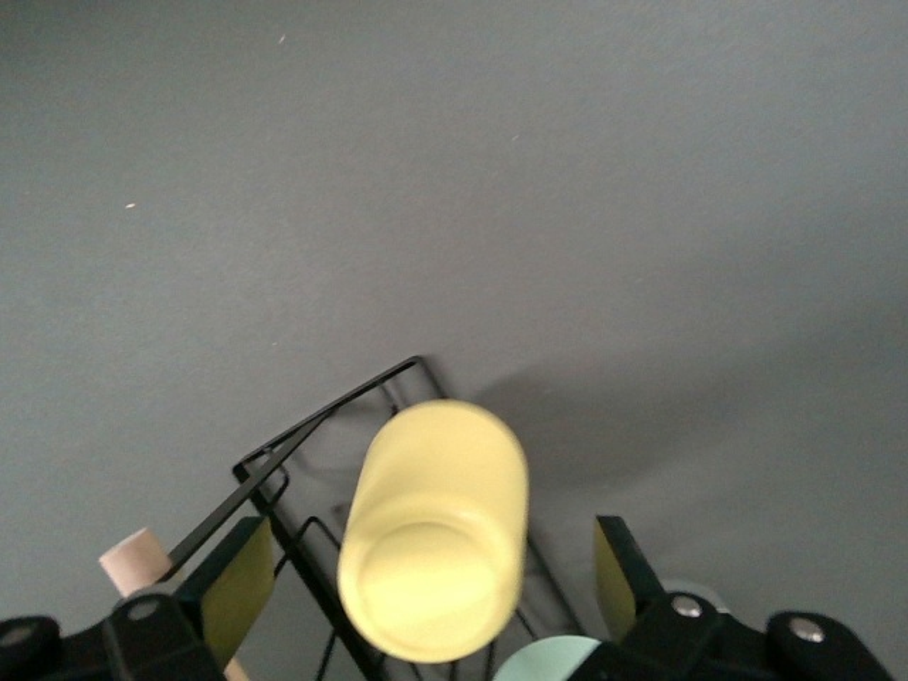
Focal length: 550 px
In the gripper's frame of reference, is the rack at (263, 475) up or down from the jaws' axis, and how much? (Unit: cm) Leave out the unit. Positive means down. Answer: 3.9
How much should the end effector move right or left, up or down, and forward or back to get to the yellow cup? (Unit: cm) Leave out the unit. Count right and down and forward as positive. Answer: 0.2, 1.7, 1.6
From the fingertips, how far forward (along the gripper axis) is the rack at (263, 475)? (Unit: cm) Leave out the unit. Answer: 16.0
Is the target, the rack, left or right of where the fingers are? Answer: left
